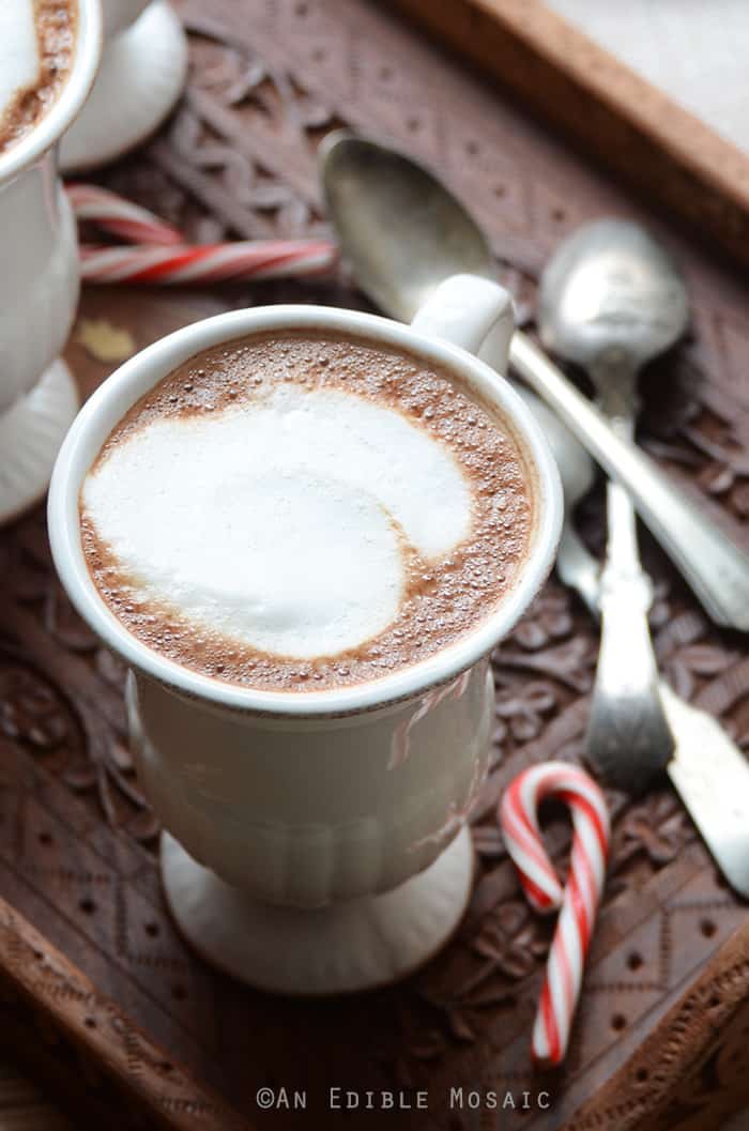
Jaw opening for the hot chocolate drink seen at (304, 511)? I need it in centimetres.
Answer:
8.4 cm
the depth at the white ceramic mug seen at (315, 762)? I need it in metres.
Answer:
0.485 m
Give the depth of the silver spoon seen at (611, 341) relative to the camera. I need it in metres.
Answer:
0.623 m
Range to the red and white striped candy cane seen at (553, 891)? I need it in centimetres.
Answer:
55.5 cm
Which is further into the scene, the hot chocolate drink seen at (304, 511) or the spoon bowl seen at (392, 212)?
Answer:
the spoon bowl
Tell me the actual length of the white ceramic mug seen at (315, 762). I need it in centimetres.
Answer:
13.2 cm
